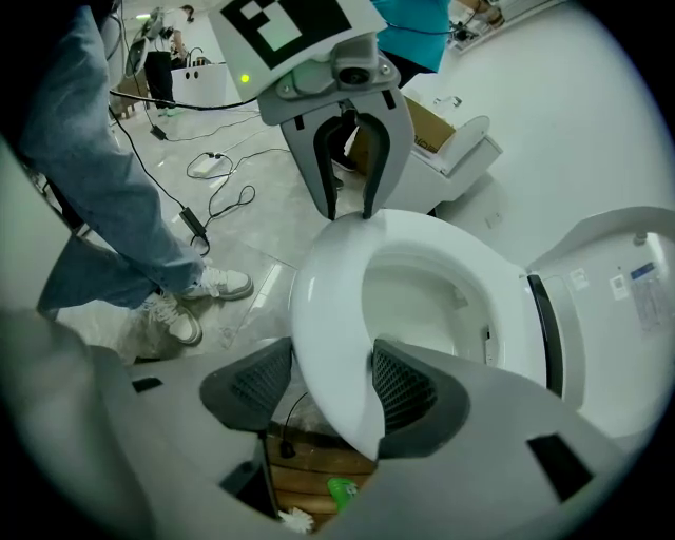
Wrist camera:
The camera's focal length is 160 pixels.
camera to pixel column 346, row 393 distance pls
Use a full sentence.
Judging by eye, pixel column 346, row 393 is 10.0 cm from the camera.

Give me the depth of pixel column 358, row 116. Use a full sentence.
The camera depth at pixel column 358, row 116 is 9.5 cm.

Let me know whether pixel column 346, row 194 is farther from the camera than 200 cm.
no

